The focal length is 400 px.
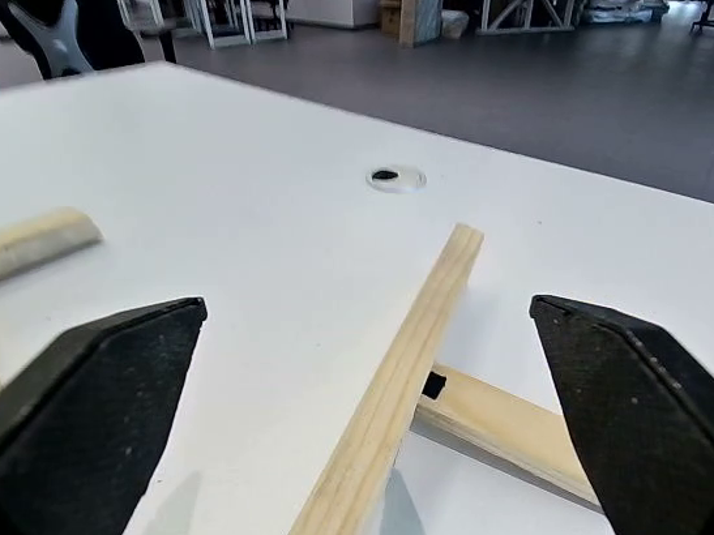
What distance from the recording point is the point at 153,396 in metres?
0.077

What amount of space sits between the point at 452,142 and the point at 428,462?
0.382 m

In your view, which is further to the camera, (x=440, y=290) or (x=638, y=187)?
(x=638, y=187)

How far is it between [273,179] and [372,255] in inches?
6.27

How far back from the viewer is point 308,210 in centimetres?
34.7

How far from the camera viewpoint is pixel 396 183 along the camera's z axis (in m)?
0.384

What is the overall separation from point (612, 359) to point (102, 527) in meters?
0.091

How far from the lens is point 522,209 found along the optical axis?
34.3 centimetres

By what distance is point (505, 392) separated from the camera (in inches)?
7.13

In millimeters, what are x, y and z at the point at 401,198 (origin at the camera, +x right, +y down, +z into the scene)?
(41, -62, 363)

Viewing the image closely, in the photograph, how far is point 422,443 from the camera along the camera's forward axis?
7.00 inches

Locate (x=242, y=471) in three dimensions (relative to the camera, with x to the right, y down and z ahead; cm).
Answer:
(-5.0, 8.9, 16.8)

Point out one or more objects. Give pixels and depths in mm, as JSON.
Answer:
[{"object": "loose leg", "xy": [383, 426], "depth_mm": 140}]

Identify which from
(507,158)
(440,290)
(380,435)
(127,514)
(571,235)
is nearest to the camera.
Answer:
(127,514)

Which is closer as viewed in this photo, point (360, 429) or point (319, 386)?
point (360, 429)

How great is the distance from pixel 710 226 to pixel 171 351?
40.3 centimetres

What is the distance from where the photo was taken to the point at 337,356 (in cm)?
21.7

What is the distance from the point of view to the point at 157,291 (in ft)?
0.856
